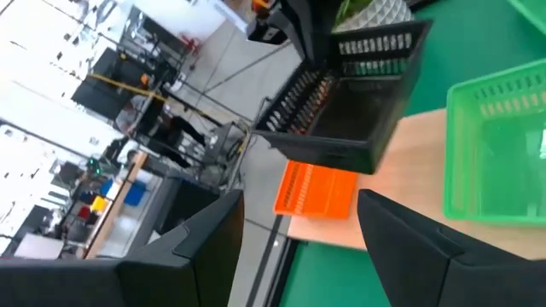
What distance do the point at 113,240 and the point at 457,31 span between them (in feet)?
10.215

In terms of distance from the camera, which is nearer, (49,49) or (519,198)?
(519,198)

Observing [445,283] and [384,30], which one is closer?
[445,283]

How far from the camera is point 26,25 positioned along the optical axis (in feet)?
8.497

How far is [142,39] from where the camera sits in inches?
131.42

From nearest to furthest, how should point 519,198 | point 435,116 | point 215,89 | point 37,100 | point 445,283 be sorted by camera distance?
point 445,283
point 519,198
point 435,116
point 37,100
point 215,89

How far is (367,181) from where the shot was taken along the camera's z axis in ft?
1.306

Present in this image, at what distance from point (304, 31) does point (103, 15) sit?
365.3 centimetres

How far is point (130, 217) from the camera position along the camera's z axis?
2.632 m

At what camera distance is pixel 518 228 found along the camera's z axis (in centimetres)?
24.6

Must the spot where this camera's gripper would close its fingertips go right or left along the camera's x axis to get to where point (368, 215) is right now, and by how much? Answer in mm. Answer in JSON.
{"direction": "right", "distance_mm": 22}

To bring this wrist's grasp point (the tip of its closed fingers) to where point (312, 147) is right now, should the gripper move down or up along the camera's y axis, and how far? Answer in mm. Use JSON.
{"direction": "up", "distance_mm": 26}

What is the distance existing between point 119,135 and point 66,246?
3.253ft

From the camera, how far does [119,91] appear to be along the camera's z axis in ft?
7.463

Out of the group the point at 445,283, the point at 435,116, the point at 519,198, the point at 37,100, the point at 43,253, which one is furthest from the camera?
the point at 37,100

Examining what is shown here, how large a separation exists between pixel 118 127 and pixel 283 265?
7.954 ft

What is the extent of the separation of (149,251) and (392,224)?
6.3 cm

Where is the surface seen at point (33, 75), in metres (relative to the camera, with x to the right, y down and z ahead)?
(-2.322, -0.777, 2.627)

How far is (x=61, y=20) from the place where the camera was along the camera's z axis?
2772 millimetres

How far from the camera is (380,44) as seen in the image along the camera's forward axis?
10.70 inches

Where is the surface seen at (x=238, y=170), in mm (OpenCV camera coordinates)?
(-344, 131, 2597)

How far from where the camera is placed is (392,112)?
0.209 metres

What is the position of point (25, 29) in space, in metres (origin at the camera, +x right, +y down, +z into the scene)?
(-2.362, -1.198, 2.588)

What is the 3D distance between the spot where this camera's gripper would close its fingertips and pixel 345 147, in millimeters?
95

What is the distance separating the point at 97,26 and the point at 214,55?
155.9 centimetres

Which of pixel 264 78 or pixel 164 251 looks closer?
pixel 164 251

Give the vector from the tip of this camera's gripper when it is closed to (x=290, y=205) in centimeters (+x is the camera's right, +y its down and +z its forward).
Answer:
(1.5, 6.1, 33.8)
